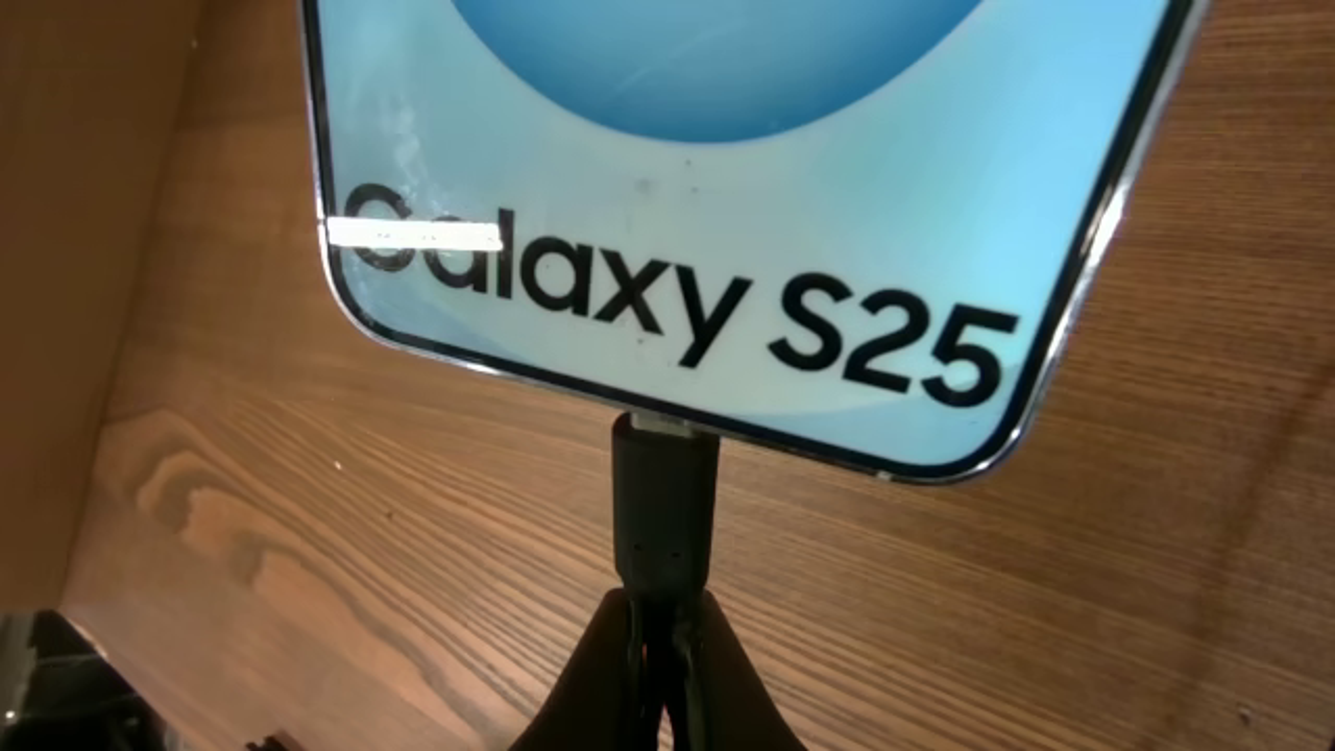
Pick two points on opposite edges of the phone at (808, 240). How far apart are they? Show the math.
Physical span: about 6.9 cm
Endpoints: (322, 240), (1108, 240)
Apparent span = 1108 - 322 = 786 px
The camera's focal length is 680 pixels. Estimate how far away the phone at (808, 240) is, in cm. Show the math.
Depth = focal length * physical span / apparent span = 680 * 6.9 / 786 = 6.0 cm
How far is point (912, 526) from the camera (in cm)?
28.0
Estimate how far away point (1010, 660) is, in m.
0.256
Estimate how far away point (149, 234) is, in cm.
68.8
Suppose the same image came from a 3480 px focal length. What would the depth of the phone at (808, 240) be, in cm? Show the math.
Depth = focal length * physical span / apparent span = 3480 * 6.9 / 786 = 30.5 cm
